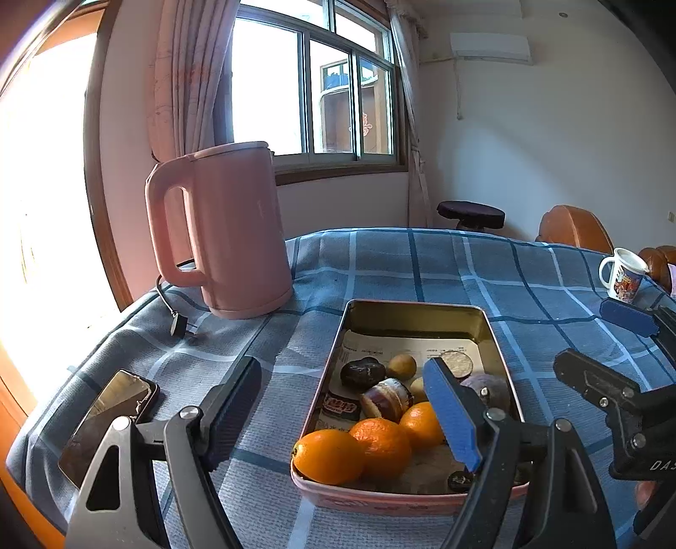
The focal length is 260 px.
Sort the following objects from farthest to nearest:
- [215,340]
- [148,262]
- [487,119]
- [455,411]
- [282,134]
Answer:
[487,119], [282,134], [148,262], [215,340], [455,411]

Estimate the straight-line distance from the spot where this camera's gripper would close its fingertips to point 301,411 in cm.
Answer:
10.4

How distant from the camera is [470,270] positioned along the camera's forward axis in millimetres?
400

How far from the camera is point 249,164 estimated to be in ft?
0.89

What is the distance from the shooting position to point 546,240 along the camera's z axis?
4.904 feet

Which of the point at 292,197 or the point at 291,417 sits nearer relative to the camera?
the point at 291,417

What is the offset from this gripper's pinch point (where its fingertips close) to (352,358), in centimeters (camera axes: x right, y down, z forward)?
(1.3, 3.4, 12.6)

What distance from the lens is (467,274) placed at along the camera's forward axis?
1.288ft

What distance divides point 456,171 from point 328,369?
2664mm

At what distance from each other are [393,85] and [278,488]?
264.9 centimetres

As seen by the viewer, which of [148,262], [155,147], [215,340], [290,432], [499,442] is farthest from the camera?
[148,262]

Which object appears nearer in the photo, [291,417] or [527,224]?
[291,417]

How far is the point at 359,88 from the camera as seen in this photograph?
1484mm

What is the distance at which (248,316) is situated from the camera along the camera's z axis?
0.33 metres

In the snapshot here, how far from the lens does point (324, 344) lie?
0.28 meters

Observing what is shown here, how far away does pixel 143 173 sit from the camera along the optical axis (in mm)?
656

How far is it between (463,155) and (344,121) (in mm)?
1301

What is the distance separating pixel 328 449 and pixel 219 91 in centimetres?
121.2

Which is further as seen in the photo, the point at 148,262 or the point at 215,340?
the point at 148,262

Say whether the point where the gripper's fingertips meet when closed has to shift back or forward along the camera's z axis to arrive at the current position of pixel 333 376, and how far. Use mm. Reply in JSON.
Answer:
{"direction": "forward", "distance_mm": 95}

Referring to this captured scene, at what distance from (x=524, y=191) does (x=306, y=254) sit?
96.87 inches

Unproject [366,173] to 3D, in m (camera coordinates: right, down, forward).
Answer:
(0.190, -0.857, 1.750)

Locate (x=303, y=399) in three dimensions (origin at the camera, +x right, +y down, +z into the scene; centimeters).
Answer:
(-3.2, 9.6, 21.4)

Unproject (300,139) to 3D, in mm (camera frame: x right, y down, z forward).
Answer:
(-235, -888, 1320)

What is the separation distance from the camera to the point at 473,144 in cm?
198.4

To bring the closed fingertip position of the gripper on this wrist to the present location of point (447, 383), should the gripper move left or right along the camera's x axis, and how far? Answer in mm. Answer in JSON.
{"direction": "right", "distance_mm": 42}

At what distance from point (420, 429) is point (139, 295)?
1050 mm
